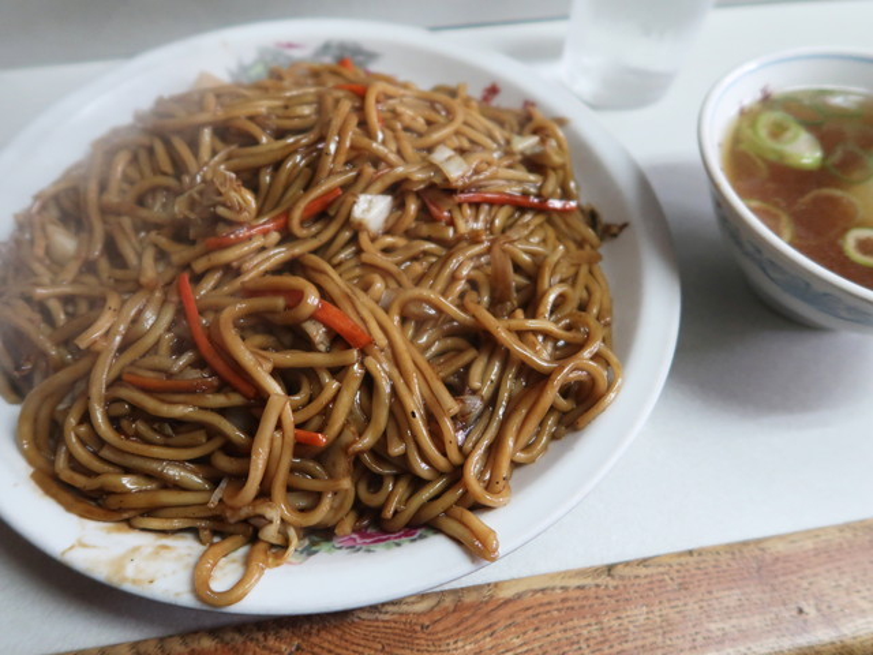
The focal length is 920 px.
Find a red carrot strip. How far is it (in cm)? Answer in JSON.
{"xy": [273, 221], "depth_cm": 29.9}
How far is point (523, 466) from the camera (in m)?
0.281
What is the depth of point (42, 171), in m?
0.329
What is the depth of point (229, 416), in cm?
27.9
